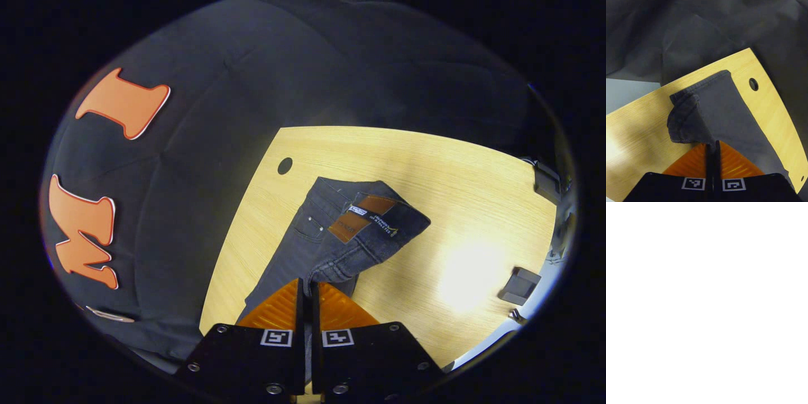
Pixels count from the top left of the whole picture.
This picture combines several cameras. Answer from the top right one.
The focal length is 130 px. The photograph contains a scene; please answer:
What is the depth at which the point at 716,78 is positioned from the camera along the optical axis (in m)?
0.352

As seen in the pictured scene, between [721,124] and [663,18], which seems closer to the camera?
[721,124]

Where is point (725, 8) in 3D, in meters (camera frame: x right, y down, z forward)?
(0.074, -0.442, 0.426)

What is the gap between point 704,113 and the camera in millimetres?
305

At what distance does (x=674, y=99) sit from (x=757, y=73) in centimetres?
37.6

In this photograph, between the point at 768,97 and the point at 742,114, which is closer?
the point at 742,114

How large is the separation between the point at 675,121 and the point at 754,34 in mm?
500

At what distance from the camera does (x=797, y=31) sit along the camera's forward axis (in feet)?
1.086

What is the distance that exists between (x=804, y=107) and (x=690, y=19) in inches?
27.31

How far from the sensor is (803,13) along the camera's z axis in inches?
10.50

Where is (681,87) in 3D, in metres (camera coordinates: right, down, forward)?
(-0.059, -0.034, 0.299)

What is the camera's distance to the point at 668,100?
27.3cm

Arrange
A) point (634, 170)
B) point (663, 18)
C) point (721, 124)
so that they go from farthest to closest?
point (663, 18), point (721, 124), point (634, 170)

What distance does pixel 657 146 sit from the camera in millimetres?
234

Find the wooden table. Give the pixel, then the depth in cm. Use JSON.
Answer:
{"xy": [623, 141], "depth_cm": 20.0}

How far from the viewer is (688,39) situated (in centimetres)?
56.8

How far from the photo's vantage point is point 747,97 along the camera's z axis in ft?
1.404

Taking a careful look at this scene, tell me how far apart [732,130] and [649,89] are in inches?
32.30
